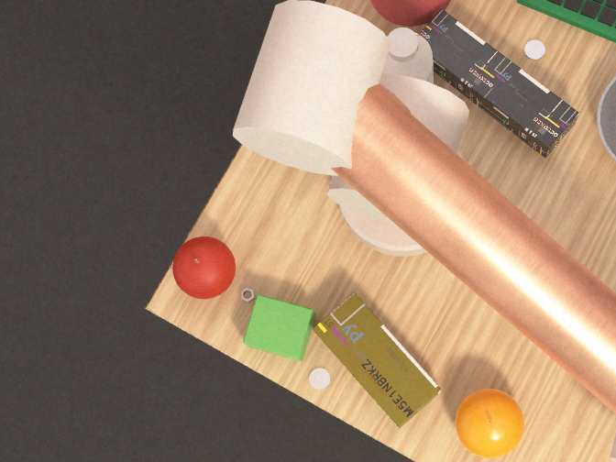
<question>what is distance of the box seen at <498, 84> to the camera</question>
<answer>115.7 cm.</answer>
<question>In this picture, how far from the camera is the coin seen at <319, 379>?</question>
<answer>114.6 cm.</answer>
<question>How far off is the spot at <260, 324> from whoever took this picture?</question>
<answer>113.5 cm.</answer>
